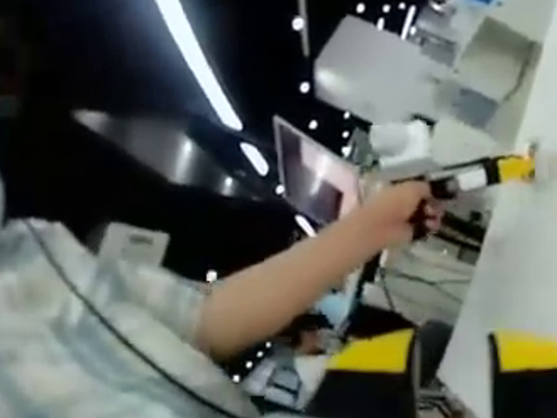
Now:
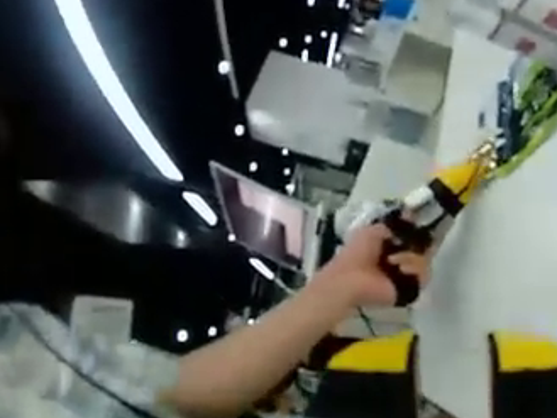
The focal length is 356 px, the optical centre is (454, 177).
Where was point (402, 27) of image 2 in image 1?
[484, 11]
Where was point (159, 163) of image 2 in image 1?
[219, 109]
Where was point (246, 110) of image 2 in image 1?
[314, 69]
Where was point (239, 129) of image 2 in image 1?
[304, 86]
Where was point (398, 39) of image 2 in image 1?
[478, 23]
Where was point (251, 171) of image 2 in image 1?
[311, 129]
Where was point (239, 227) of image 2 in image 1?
[293, 185]
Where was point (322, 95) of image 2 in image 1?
[393, 65]
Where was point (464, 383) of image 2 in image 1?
hidden
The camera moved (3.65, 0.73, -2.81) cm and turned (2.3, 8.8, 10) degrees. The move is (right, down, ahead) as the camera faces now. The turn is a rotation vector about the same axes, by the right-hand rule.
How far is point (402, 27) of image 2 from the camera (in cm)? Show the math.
In image 1: (484, 11)
Lens distortion: too large to triangulate
Depth ≈ 296.5 cm
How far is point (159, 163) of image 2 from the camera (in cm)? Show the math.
In image 1: (219, 109)
Lens distortion: too large to triangulate
Depth ≈ 221.7 cm
